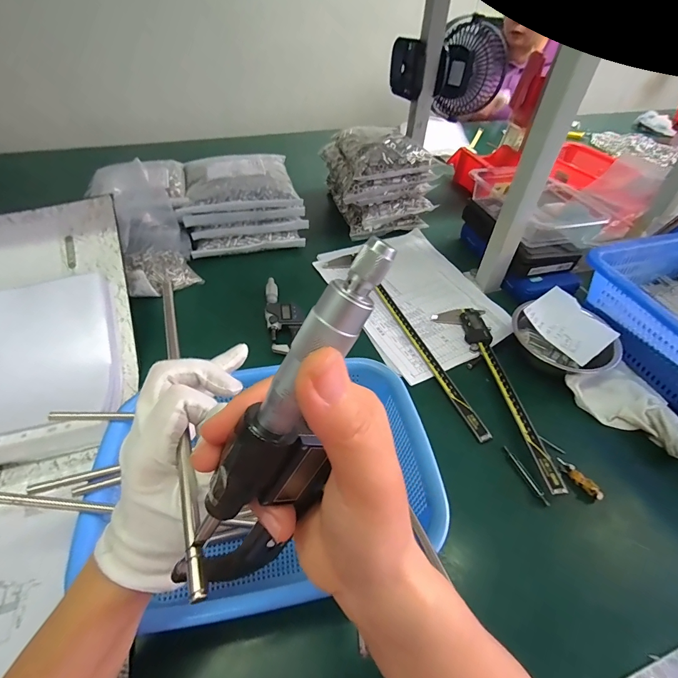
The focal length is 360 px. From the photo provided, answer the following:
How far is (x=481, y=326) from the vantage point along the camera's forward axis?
1.672ft

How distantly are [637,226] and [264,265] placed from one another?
0.632 metres

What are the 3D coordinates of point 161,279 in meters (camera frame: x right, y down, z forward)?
(-0.275, -0.092, 0.568)

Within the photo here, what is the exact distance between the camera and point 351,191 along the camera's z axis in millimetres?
622

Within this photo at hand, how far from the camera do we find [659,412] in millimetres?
399

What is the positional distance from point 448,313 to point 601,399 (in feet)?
0.722

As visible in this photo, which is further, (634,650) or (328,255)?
(328,255)

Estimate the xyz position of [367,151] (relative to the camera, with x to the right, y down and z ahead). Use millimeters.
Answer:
(49, -319, 619)

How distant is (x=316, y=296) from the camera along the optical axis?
57.8cm

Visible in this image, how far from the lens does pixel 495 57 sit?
0.629 meters

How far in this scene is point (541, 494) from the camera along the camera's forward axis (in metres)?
0.363

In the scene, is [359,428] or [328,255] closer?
[359,428]

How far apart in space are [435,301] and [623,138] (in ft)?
3.129

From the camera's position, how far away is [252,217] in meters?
0.608

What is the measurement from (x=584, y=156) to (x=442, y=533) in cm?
103.0

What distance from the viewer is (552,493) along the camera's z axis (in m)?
0.355

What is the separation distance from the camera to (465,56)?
627mm

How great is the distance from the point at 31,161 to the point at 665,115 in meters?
1.742

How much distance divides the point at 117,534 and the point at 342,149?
0.667 metres

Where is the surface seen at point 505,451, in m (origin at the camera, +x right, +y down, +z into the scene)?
(0.185, 0.124, 0.398)

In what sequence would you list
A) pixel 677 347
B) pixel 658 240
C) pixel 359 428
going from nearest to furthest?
pixel 359 428 → pixel 677 347 → pixel 658 240

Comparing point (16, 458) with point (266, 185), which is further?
point (266, 185)

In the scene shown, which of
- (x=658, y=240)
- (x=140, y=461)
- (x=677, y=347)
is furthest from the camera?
(x=658, y=240)
